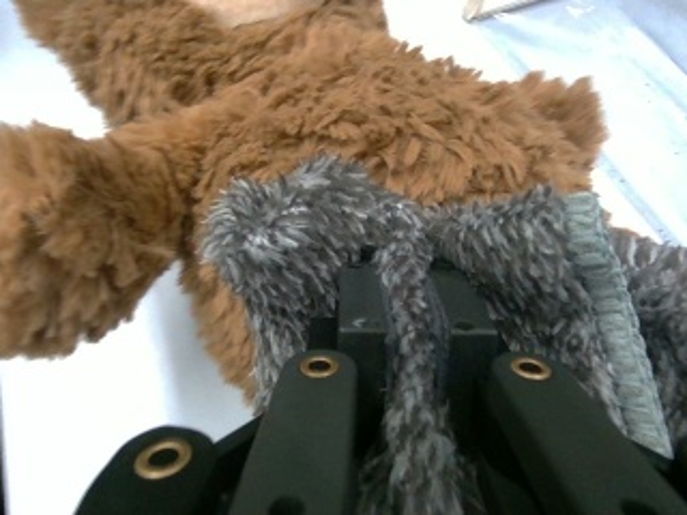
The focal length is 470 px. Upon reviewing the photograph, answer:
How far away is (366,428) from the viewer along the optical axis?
0.075m

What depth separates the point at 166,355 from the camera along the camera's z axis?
0.190 metres

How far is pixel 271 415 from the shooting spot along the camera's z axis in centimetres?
6.1

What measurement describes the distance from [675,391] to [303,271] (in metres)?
0.075

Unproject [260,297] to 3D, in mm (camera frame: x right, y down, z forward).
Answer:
(-17, 8, 94)

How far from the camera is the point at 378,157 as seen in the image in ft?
0.415

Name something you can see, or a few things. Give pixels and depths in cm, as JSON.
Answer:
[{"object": "grey garment", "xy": [497, 245], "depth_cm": 9.1}, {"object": "brown limb", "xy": [26, 245], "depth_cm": 9.4}]

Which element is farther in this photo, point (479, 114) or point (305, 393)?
point (479, 114)

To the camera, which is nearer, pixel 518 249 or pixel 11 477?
pixel 518 249

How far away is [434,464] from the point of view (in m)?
0.070

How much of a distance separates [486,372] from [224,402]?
135 mm

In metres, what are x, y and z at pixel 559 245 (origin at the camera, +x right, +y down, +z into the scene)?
(0.041, -0.002, 0.087)

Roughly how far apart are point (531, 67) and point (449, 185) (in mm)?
213

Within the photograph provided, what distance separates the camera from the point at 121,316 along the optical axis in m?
0.117

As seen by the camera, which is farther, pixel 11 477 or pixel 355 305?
pixel 11 477

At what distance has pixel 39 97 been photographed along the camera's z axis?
26.3 cm

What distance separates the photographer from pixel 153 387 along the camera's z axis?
0.183m

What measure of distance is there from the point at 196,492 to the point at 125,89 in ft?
0.517
